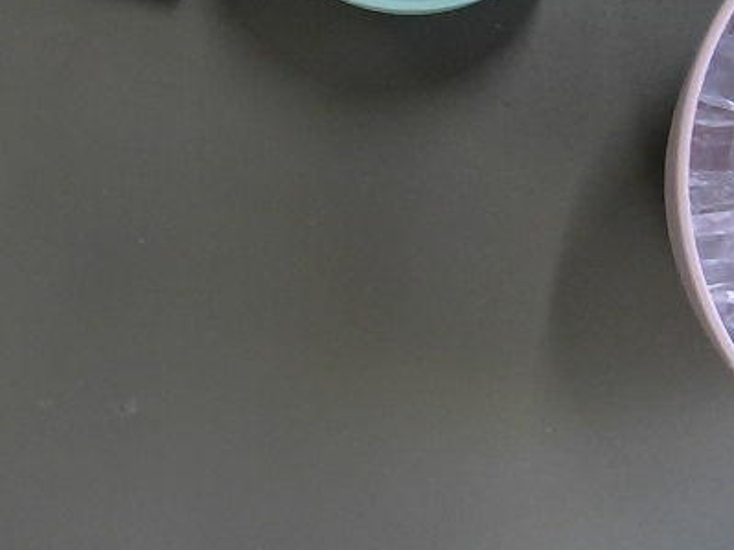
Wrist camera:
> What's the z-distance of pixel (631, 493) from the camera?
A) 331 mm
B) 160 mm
A)
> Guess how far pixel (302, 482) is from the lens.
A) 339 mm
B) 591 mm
A)
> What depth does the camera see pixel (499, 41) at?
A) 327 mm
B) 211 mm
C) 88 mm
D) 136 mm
A)
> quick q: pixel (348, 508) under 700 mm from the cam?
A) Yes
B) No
A)
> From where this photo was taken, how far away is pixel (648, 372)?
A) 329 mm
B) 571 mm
A)
